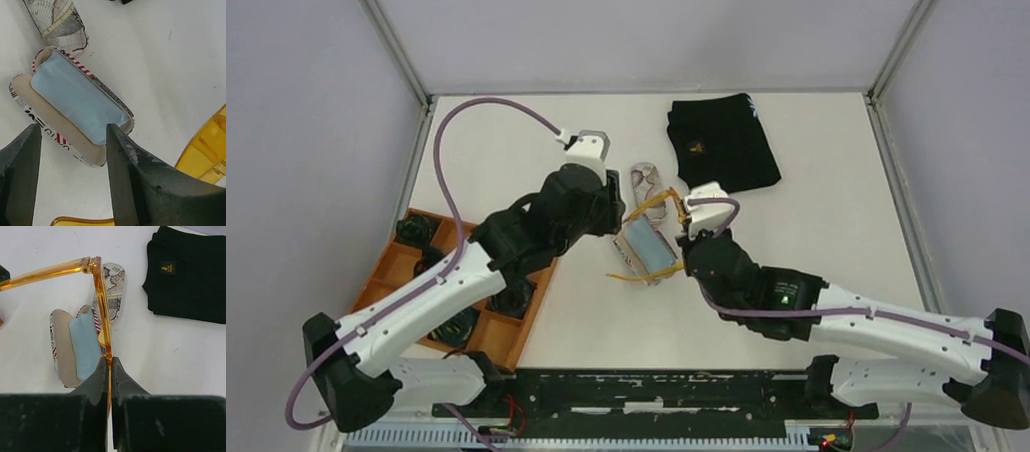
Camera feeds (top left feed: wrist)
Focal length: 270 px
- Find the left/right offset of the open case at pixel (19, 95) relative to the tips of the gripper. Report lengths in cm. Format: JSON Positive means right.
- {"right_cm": -6.4}
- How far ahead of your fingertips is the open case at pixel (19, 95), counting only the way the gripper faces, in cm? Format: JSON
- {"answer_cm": 12.9}
